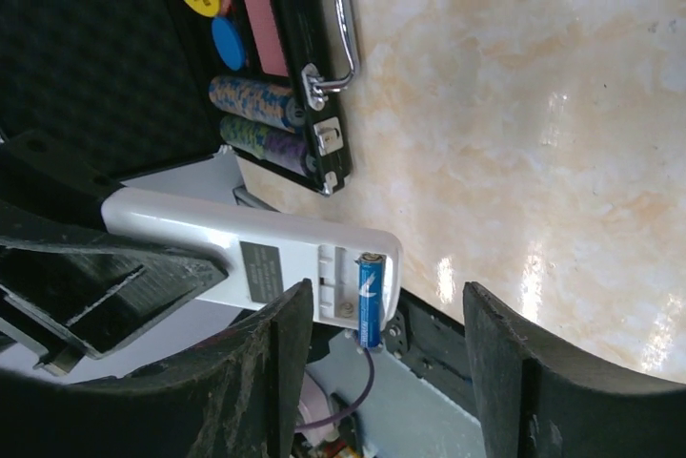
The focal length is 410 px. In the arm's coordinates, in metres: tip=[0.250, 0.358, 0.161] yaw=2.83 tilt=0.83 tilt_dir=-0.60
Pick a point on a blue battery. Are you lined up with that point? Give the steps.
Blue battery: pixel (372, 261)
Where the gripper would land if lowered straight down: (578, 159)
Gap right in the image ≈ -0.022 m
Gap up in the image ≈ -0.009 m
Image right, in the arm's axes = (cos(yaw), sin(yaw)) = (cos(2.83), sin(2.83)) = (-0.952, 0.307)
Image up, in the arm's axes = (-sin(yaw), cos(yaw)) = (-0.307, -0.952)
Move = gap right × image right + gap up × image up = -0.022 × (-0.952, 0.307) + (-0.009) × (-0.307, -0.952) = (0.024, 0.002) m
Goal = tip + move = (0.250, 0.358) + (0.024, 0.002) = (0.274, 0.360) m
Distance to move = √(0.024² + 0.002²) = 0.024 m
Lined up (within 0.02 m)? 0.024 ≥ 0.02, so no
